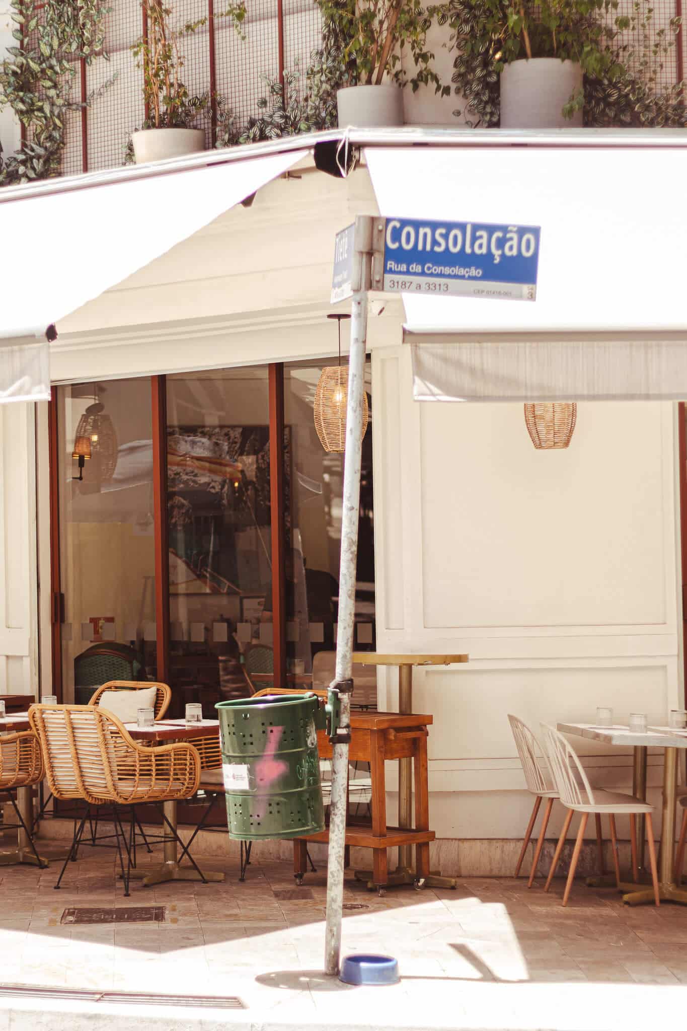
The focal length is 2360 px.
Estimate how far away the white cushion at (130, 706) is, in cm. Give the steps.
Edge pixels: (98, 703), (155, 699)
Actual span ≈ 37.8 cm
Span in pixels = sqrt((155 - 98)^2 + (703 - 699)^2) = 57 px
Depth = focal length * actual span / span in pixels = 2360 * 37.8 / 57 = 1565.1 cm
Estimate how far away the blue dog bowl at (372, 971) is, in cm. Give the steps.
Edge pixels: (340, 970), (398, 970)
Actual span ≈ 22.2 cm
Span in pixels = 398 - 340 = 58 px
Depth = focal length * actual span / span in pixels = 2360 * 22.2 / 58 = 903.3 cm
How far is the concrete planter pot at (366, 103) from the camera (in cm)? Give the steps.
Edge pixels: (337, 107), (402, 104)
Actual span ≈ 38.3 cm
Span in pixels = sqrt((402 - 337)^2 + (107 - 104)^2) = 65 px
Depth = focal length * actual span / span in pixels = 2360 * 38.3 / 65 = 1390.6 cm
